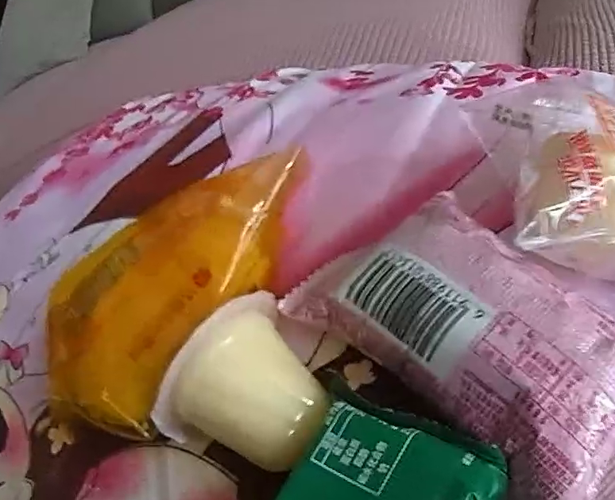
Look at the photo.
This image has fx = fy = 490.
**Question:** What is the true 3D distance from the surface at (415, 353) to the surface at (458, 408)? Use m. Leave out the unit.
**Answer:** 0.017

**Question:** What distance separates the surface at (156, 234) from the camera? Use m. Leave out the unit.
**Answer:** 0.142

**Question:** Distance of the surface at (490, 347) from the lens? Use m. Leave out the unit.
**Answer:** 0.101

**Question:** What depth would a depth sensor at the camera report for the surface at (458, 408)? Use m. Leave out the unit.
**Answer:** 0.102

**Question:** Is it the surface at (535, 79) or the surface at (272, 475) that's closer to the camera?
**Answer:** surface at (272, 475)

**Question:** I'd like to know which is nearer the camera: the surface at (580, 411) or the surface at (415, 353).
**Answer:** surface at (580, 411)

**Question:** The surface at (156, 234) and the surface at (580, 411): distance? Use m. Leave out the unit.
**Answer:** 0.123

